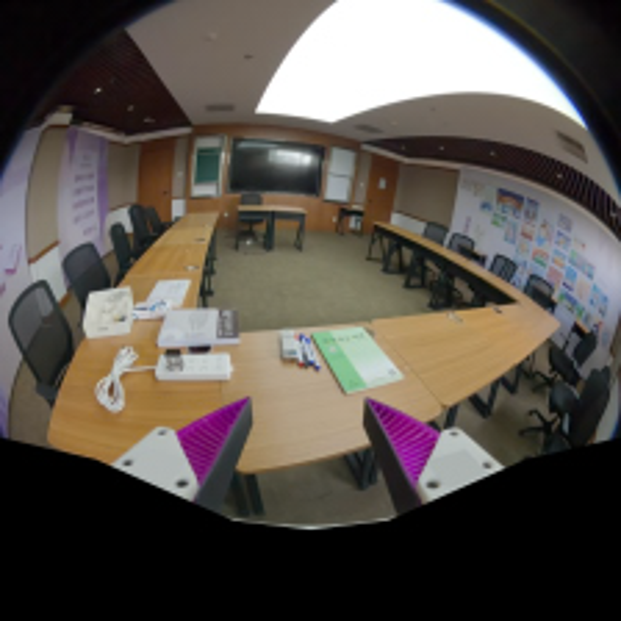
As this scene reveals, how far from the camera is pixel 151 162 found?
3.82m

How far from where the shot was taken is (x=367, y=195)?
6.19 metres

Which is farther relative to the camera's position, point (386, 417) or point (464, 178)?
point (464, 178)

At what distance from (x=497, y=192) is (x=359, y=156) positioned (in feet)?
12.28

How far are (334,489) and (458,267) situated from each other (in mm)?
2697

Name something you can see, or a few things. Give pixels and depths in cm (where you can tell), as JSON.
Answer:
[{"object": "green folder", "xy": [356, 356], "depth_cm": 76.6}, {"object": "white box", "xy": [198, 361], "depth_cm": 62.0}, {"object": "wooden table", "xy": [417, 356], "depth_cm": 81.4}, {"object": "white cable", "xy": [117, 381]}, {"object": "dark screen", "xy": [273, 167], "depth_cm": 491.8}, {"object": "green carpet", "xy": [292, 278], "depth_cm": 320.4}]

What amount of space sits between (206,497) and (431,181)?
6956 mm

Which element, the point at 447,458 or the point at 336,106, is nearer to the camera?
the point at 447,458

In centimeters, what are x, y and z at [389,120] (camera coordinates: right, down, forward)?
(134.6, -323.5, 301.5)

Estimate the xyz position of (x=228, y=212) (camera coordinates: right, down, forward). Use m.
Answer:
(-1.919, -2.276, 5.126)

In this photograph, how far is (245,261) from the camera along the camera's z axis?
3514mm

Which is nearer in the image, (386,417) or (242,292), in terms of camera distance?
(386,417)

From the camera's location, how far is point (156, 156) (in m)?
3.80

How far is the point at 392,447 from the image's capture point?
0.297 ft

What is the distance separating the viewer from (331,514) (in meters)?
0.86

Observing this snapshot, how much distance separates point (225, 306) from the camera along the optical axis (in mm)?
2380

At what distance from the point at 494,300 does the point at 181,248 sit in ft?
9.80

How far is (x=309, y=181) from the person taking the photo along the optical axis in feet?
17.66
